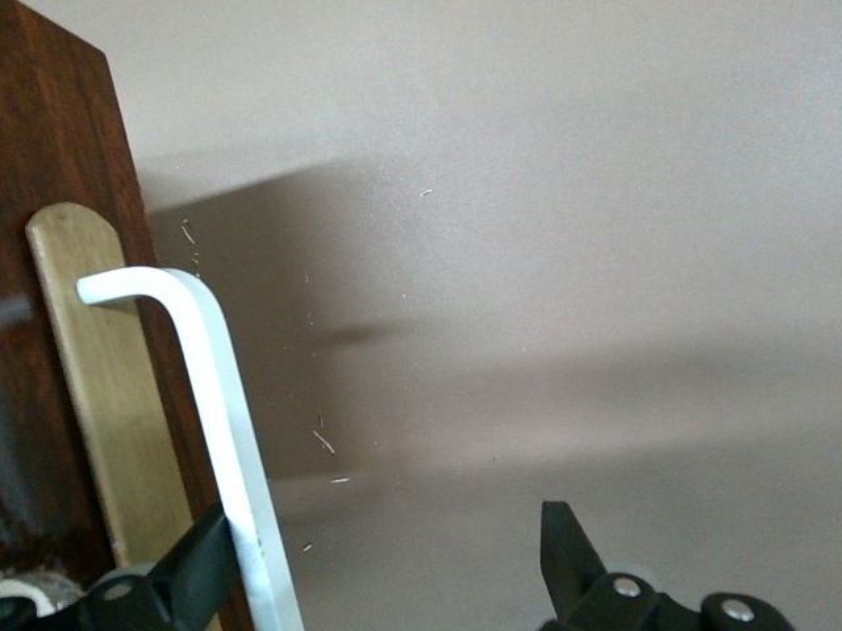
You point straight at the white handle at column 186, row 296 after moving 5.4 centimetres left and 7.1 centimetres up.
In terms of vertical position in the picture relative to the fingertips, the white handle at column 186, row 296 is further up.
